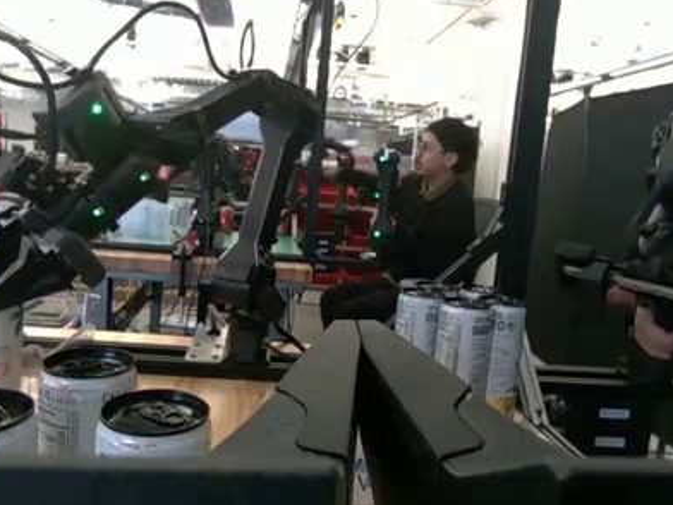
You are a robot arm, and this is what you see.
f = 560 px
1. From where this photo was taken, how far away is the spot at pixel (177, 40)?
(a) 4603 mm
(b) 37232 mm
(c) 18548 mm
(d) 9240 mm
a
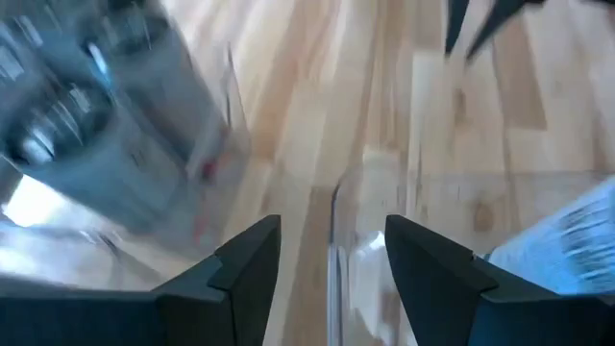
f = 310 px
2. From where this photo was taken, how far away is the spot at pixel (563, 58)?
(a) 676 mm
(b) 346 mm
b
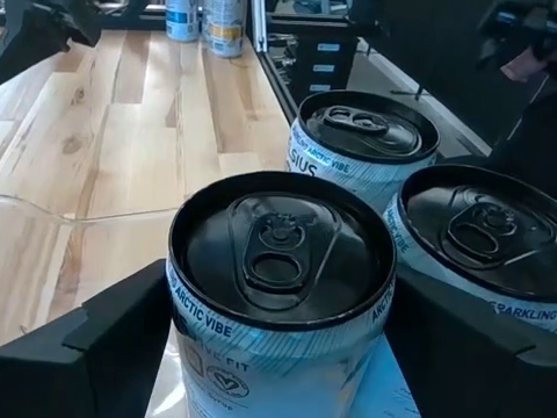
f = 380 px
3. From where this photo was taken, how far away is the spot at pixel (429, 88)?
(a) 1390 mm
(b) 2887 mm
b
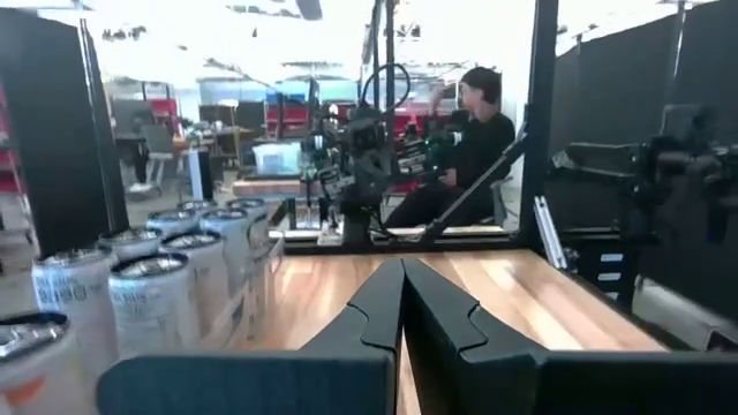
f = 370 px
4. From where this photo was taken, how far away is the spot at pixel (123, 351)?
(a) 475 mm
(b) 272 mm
b
